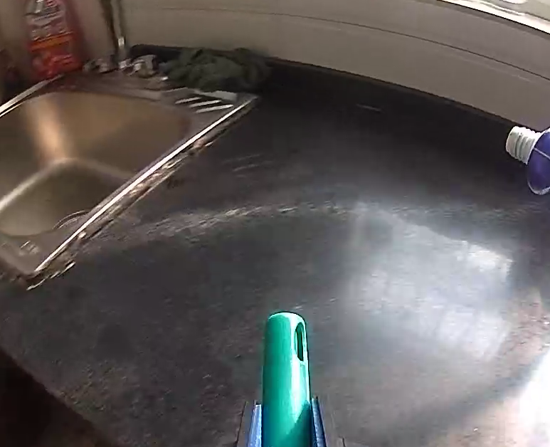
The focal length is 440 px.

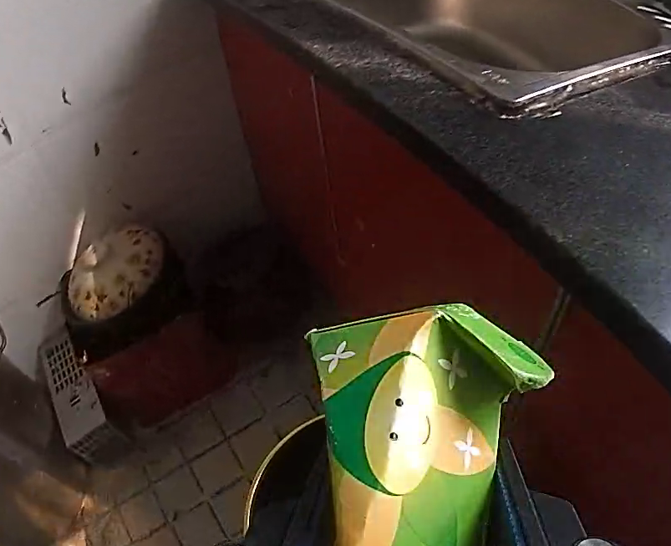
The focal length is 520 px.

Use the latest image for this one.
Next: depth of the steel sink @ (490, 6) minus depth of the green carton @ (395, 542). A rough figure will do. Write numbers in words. six hundred thirty-two millimetres
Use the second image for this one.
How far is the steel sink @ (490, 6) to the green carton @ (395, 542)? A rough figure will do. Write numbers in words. eight hundred nineteen millimetres
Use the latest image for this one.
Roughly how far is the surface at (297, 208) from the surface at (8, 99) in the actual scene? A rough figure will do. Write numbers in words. five hundred eighty millimetres
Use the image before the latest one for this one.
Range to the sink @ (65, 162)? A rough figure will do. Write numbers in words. eight hundred four millimetres
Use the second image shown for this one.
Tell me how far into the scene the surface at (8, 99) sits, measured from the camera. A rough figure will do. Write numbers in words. seven hundred thirty millimetres
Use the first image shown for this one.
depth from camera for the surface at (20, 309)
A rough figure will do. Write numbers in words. three hundred thirty-nine millimetres
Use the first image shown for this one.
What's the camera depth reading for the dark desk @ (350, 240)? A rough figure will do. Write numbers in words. three hundred eighty-nine millimetres
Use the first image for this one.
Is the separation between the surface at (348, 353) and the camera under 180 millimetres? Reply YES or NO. NO
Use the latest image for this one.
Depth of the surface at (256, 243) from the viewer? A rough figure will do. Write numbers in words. one thousand ninety-six millimetres
